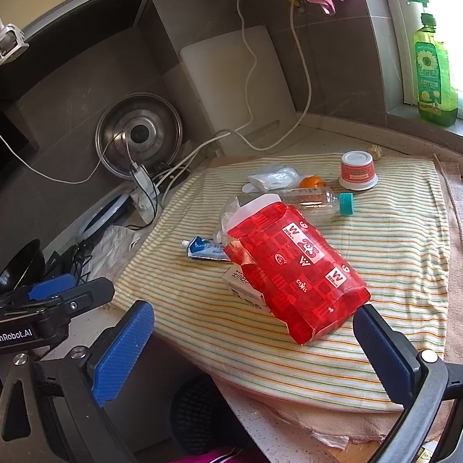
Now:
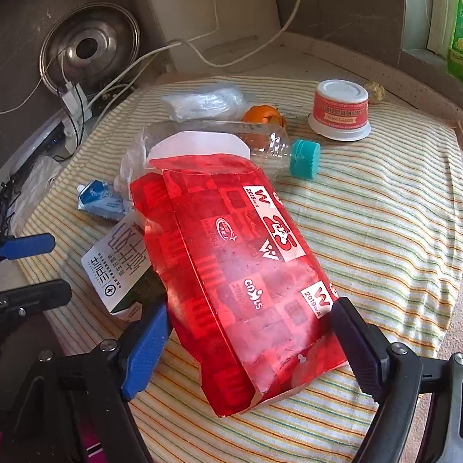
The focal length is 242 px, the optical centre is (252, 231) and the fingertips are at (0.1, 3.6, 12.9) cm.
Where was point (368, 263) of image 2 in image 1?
[393, 248]
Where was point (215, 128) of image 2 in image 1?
[287, 193]
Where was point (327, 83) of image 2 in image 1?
[346, 155]
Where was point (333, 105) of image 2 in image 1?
[353, 169]
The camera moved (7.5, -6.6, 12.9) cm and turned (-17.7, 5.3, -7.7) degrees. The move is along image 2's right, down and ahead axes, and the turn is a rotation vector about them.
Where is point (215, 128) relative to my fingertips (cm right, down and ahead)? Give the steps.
In image 1: (287, 193)
Lens distortion: too large to triangulate
Estimated depth ≈ 21.1 cm
Right of the camera ≈ -3.5 cm
Down from the camera ≈ -9.7 cm
From the fingertips = (right, down, depth) - fingertips = (-3.5, -9.7, 21.1) - (0.1, 3.6, 12.9) = (-3.6, -13.3, 8.2) cm
If I closed now, would that point be between the fingertips? no
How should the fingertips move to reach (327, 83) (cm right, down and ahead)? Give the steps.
In image 1: (346, 155)
Lens distortion: too large to triangulate
Estimated depth ≈ 21.4 cm
Right of the camera ≈ 8.0 cm
Down from the camera ≈ -15.7 cm
From the fingertips = (right, down, depth) - fingertips = (8.0, -15.7, 21.4) - (0.1, 3.6, 12.9) = (7.9, -19.3, 8.5) cm
If I closed now, would that point be between the fingertips? no
